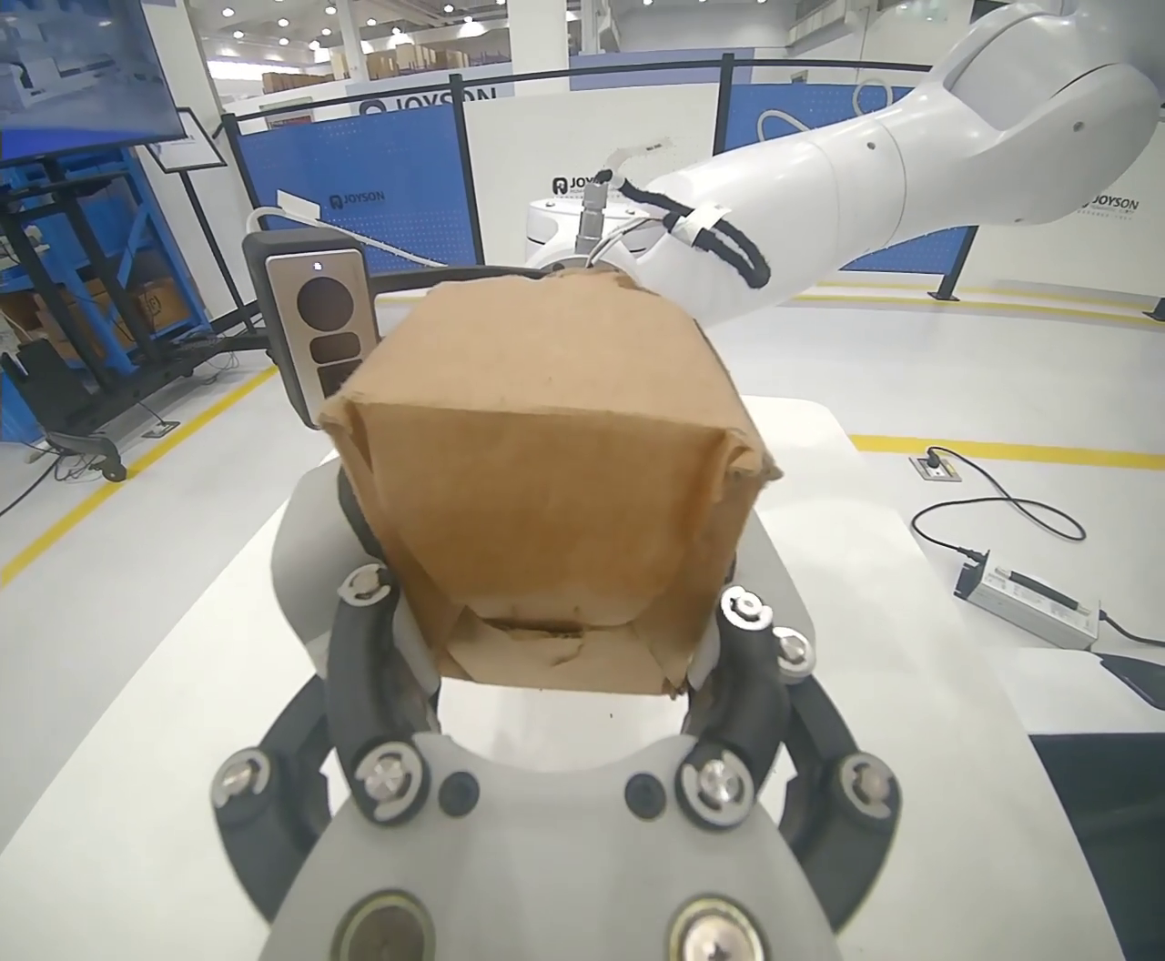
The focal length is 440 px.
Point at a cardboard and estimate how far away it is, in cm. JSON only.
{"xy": [556, 461], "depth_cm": 7.5}
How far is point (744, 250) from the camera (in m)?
0.189
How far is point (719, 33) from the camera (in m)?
4.417
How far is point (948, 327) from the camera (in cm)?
214.2
